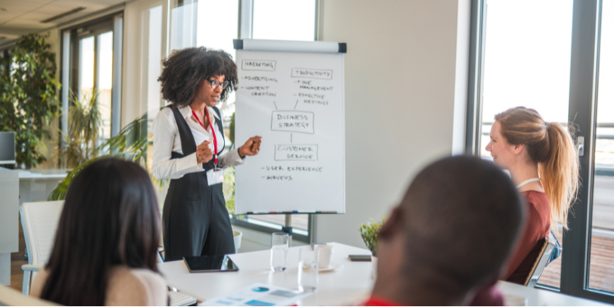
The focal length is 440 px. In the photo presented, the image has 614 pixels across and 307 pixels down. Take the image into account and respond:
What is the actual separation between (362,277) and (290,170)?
1411mm

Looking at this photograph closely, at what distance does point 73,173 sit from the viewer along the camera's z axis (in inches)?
150

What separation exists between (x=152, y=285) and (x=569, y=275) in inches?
96.3

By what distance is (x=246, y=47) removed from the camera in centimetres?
294

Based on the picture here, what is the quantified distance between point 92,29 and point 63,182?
1.64 m

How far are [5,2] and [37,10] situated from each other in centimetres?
32

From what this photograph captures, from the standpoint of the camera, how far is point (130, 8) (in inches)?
173

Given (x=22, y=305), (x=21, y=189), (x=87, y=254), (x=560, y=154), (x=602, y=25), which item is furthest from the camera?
(x=21, y=189)

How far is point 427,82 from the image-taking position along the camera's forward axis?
2.95 meters

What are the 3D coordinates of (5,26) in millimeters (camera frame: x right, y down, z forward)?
(-2576, -1086, 3773)

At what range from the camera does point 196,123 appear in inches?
92.5

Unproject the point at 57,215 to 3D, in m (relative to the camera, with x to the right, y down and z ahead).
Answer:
(-1.25, 0.31, 2.20)

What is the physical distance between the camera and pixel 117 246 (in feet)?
2.98

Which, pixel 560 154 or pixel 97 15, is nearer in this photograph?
pixel 560 154

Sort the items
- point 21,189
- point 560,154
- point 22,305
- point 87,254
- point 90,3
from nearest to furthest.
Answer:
point 22,305 < point 87,254 < point 560,154 < point 21,189 < point 90,3

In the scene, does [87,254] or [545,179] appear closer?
[87,254]

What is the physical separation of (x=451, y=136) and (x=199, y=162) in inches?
63.5

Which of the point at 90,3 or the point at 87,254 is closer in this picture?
the point at 87,254

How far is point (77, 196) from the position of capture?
90 cm

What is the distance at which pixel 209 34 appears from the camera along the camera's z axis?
421 centimetres

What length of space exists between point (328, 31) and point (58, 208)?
2.33 m

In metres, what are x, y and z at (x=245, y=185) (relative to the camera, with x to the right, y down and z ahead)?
(-0.41, 0.21, 2.93)

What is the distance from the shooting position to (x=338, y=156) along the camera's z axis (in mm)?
3027
